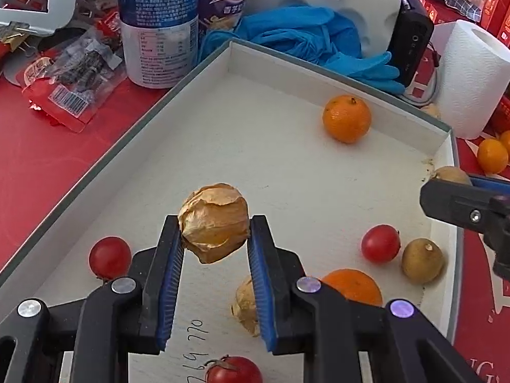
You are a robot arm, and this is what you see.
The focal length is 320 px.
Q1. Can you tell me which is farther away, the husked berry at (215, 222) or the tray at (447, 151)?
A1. tray

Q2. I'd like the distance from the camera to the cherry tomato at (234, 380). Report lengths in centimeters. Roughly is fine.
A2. 10

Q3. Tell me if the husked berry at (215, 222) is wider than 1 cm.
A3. yes

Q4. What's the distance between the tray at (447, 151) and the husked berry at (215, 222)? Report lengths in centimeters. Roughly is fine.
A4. 20

